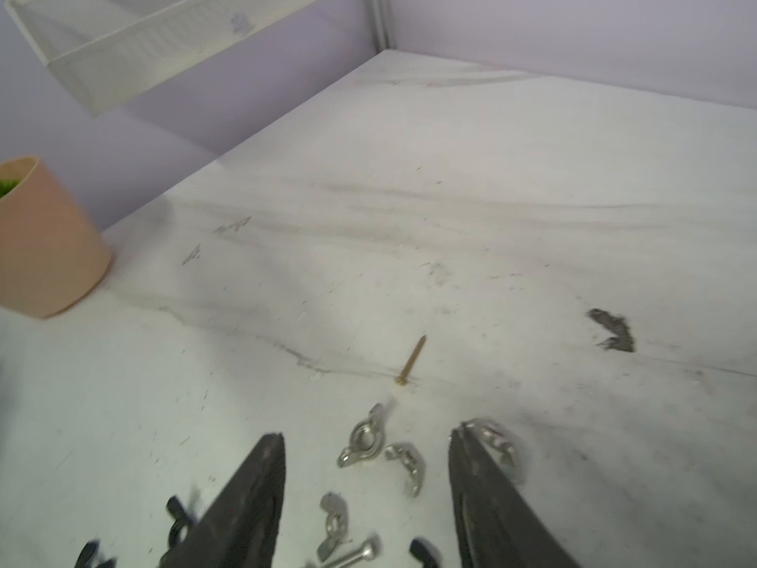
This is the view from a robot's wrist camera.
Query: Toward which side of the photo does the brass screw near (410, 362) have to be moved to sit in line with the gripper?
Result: Left
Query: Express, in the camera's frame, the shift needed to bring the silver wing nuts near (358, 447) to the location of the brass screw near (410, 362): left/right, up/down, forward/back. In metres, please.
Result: Right 0.036m, up 0.041m and forward 0.026m
